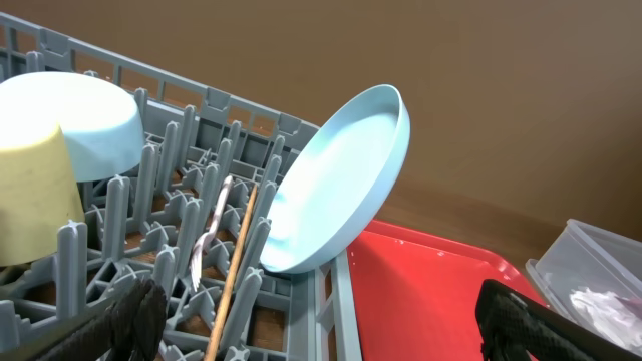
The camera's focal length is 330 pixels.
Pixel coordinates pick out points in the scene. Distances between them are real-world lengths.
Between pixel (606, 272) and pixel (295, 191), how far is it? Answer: 16.9 in
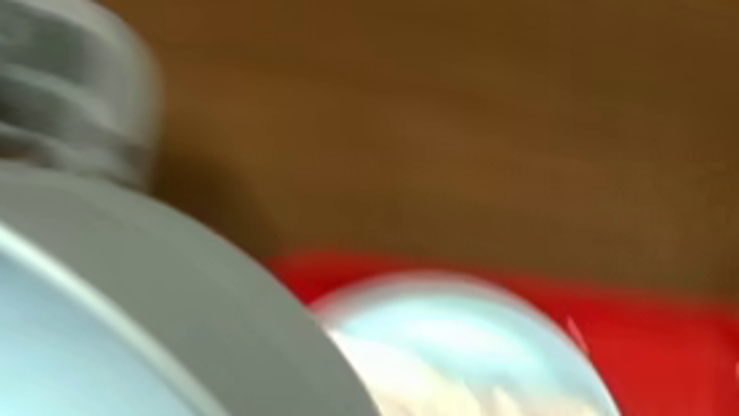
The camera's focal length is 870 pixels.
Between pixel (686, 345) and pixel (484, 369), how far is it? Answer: 4.8 in
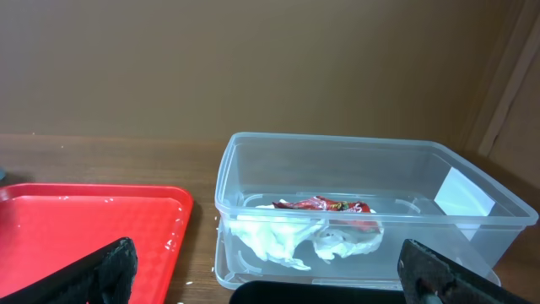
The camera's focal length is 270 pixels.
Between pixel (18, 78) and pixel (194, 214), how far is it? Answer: 19.7 in
